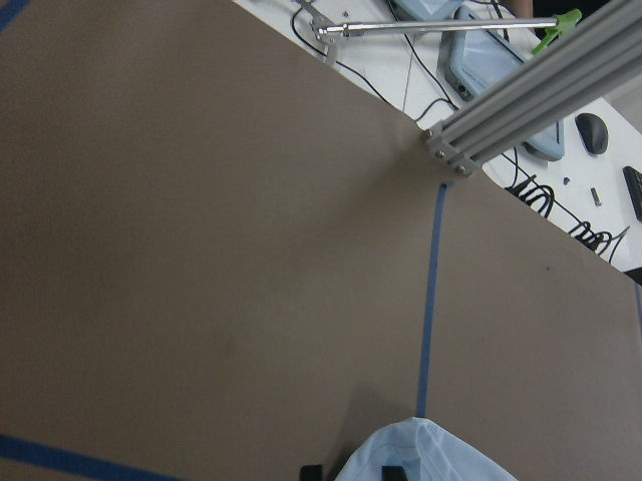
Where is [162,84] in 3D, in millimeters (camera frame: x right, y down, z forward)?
(-126, -125, 367)

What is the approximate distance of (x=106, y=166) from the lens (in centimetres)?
31.7

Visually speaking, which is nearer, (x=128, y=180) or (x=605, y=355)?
(x=128, y=180)

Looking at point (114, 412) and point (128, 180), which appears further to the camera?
point (128, 180)

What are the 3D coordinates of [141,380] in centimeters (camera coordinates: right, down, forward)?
(-10.7, 8.2, 27.7)

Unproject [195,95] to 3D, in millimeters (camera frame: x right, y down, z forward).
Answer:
(-103, -120, 380)

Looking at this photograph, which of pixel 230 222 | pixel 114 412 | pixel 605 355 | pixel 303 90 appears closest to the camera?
pixel 114 412

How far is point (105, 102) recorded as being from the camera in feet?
1.099

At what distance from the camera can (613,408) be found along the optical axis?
534 millimetres

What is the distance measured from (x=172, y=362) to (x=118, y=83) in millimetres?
209

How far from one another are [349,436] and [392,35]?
649 millimetres

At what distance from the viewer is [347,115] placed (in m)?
0.468

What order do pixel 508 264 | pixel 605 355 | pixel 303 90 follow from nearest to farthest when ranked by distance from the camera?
1. pixel 303 90
2. pixel 508 264
3. pixel 605 355

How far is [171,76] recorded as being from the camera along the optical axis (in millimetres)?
375

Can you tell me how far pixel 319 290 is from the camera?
0.372 metres

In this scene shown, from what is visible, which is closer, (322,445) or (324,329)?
(322,445)

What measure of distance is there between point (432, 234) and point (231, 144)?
0.719ft

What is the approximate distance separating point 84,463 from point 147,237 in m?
0.138

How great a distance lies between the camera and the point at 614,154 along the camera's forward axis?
3.540 ft

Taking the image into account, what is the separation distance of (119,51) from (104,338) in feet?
0.727

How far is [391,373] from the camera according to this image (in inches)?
14.91

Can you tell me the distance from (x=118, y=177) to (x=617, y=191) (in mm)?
1039

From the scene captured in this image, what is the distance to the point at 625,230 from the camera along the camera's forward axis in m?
0.948
